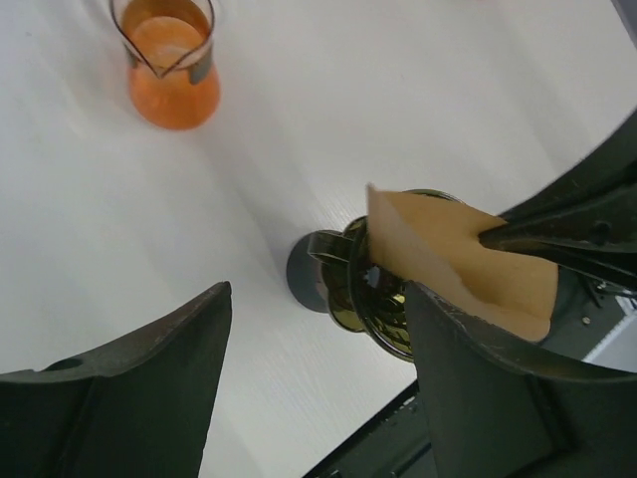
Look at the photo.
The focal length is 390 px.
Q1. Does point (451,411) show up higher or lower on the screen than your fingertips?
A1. lower

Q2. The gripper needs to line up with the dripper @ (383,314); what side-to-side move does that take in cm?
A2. 4 cm to the right

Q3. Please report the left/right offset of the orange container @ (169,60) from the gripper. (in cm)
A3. 12 cm to the left

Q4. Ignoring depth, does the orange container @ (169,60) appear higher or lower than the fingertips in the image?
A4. higher

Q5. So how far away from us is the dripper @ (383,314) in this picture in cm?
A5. 23 cm

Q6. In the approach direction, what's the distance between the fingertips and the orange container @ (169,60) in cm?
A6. 23 cm

